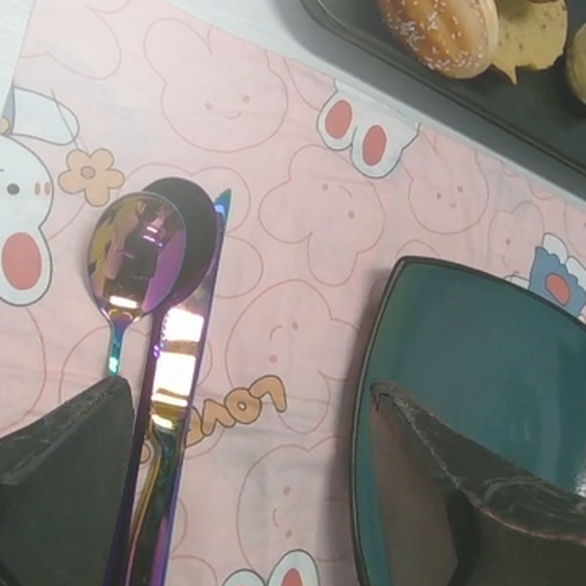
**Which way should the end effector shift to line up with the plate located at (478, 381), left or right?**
right

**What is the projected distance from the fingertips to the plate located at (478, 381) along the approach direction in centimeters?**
11.8

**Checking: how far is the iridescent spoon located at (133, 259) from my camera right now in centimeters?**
24.4

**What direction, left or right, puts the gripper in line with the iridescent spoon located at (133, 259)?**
left

